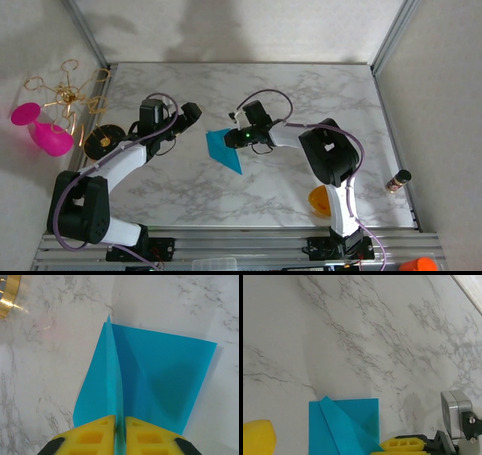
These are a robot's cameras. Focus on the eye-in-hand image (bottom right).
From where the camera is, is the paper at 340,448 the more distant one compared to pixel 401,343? no
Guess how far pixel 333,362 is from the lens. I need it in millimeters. 241 millimeters
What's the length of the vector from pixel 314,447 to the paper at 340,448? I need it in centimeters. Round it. 3 centimeters
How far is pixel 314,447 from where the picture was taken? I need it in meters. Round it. 0.21 meters
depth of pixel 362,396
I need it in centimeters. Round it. 26 centimeters
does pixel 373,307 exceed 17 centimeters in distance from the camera yes
